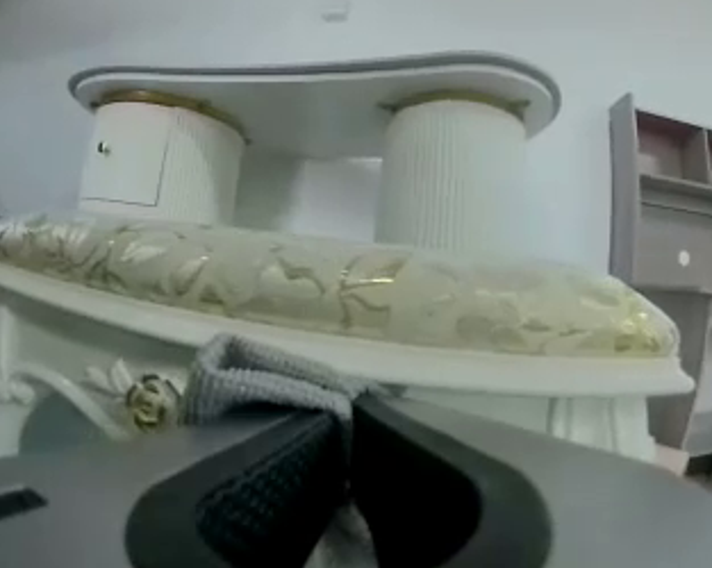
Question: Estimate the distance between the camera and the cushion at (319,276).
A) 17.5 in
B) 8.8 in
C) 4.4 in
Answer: C

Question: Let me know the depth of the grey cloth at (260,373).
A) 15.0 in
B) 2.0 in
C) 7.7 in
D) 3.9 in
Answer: D

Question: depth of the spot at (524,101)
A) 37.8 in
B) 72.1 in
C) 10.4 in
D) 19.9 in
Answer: D

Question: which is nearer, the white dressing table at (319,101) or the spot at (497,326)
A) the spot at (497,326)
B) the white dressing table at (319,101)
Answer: A

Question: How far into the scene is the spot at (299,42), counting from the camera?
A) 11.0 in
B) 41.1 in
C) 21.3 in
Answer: B

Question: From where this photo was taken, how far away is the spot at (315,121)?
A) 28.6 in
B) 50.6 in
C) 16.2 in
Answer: A

